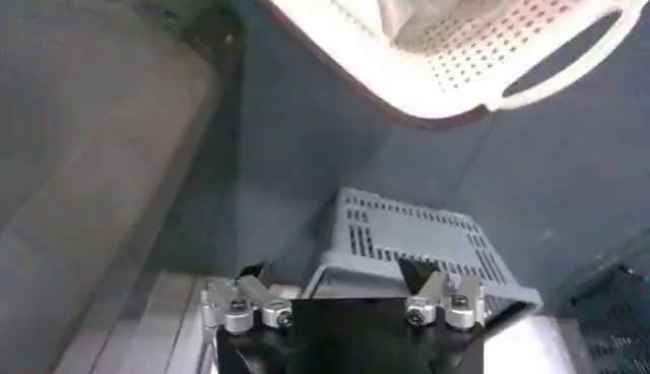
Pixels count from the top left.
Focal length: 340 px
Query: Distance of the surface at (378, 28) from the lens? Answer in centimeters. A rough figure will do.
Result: About 36 centimeters from the camera.
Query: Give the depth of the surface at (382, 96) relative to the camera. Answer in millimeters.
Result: That's 307 millimeters.
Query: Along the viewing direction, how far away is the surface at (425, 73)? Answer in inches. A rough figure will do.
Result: Looks like 14 inches.
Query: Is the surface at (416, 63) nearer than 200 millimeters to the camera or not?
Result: No
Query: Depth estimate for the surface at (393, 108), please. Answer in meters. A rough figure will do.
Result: Looks like 0.31 meters.
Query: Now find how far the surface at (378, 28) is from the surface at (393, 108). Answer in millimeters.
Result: About 108 millimeters apart.
